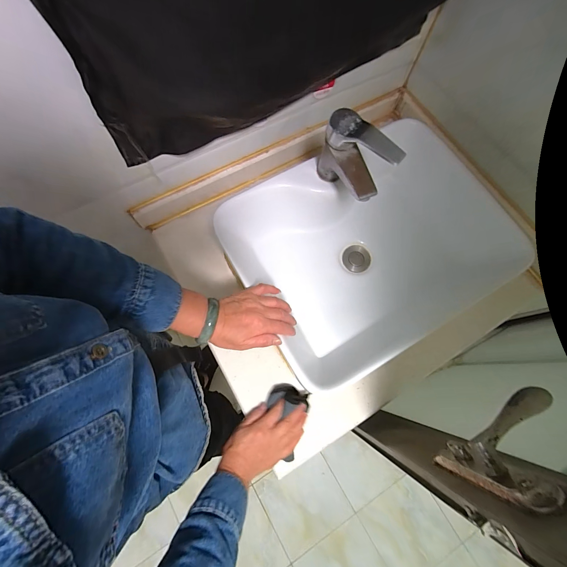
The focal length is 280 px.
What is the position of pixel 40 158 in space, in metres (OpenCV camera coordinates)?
(-0.346, -0.178, 0.404)

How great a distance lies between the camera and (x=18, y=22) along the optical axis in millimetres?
275

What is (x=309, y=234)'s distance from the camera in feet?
1.99

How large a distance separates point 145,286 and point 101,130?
251mm

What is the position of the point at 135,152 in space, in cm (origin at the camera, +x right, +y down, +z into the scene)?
(-24.2, -21.5, 46.5)

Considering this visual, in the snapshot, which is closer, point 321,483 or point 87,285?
point 87,285

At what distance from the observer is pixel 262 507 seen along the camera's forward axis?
109.8 centimetres

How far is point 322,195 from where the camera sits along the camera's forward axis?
581mm

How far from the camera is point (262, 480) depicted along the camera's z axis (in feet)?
3.69

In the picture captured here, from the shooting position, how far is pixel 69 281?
287 millimetres

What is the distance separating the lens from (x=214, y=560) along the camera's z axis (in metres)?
0.33

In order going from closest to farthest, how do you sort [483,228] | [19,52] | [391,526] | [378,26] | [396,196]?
[19,52] → [378,26] → [483,228] → [396,196] → [391,526]

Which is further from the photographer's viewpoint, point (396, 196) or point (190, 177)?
point (396, 196)

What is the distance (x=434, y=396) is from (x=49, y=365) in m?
0.80

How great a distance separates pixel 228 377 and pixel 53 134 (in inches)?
18.10

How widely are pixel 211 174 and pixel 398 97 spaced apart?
51.6 centimetres

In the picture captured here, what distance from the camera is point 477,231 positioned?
0.57 metres

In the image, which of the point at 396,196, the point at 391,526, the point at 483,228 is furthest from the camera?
the point at 391,526

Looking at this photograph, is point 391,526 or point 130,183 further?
point 391,526

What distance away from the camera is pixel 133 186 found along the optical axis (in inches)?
20.63

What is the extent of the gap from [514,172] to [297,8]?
20.77 inches

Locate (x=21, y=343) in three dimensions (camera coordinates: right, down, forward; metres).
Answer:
(-0.197, 0.045, 0.213)

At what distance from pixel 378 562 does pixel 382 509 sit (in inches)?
7.06
